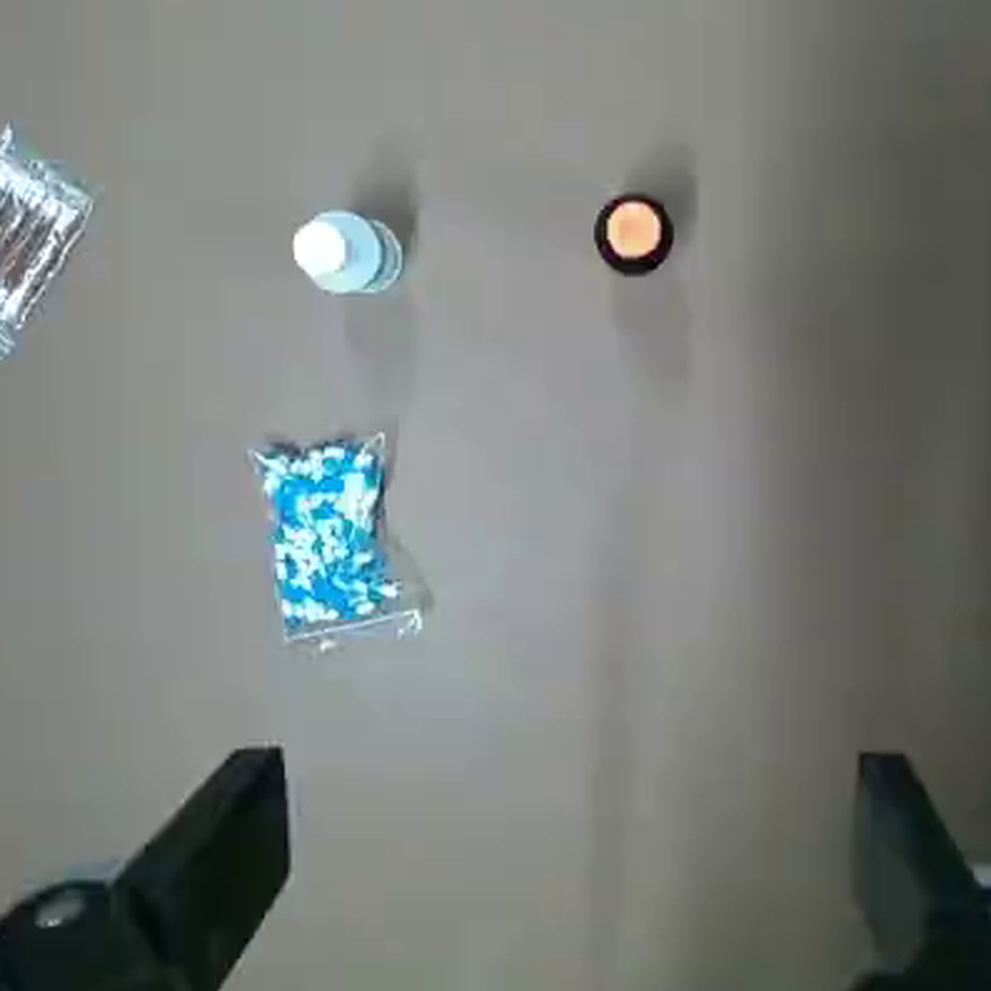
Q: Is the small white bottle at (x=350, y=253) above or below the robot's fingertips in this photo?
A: Above
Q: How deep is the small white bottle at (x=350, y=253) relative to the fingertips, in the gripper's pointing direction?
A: 392 mm
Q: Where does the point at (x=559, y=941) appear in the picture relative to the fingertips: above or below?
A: Below
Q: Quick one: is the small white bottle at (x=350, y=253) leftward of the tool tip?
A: Yes
